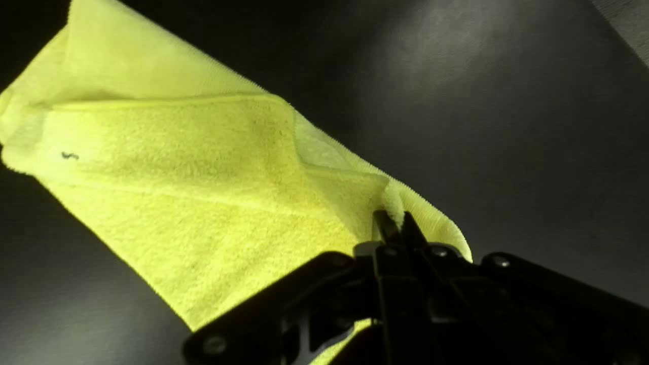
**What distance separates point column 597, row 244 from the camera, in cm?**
28.7 cm.

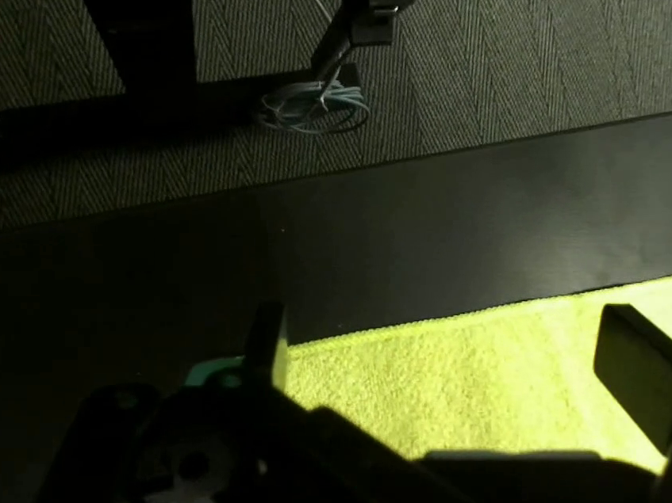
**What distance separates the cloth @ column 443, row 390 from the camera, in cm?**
27.4 cm.

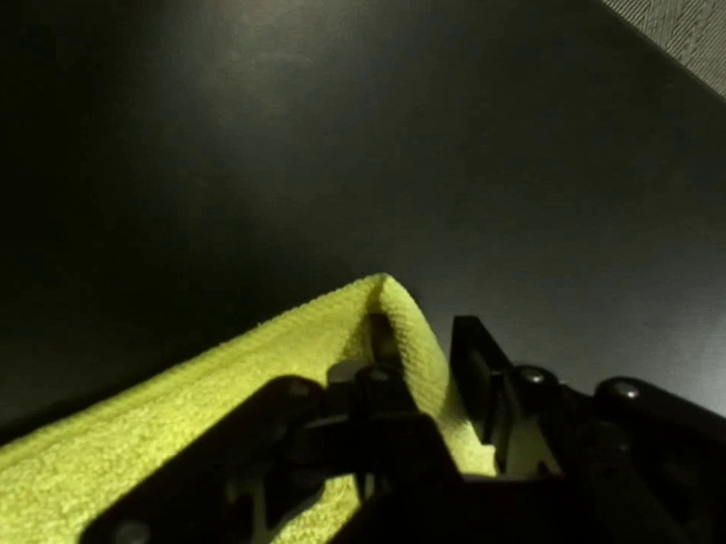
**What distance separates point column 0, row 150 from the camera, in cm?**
14.8 cm.

